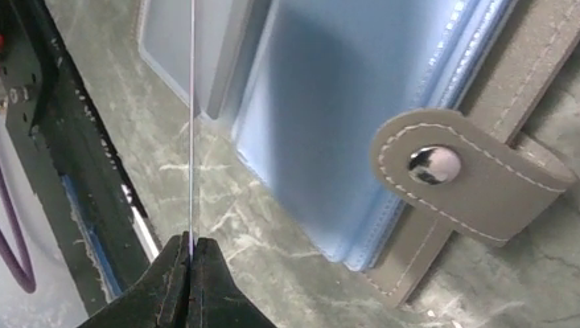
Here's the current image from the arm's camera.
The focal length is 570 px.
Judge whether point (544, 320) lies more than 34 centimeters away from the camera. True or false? false
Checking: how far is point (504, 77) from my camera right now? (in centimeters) 13.2 centimeters
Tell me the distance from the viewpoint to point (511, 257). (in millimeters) 142 millimeters
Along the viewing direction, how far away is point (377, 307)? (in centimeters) 17.8 centimeters
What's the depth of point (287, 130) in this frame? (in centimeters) 17.2 centimeters
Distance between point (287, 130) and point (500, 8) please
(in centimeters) 7.0 centimeters
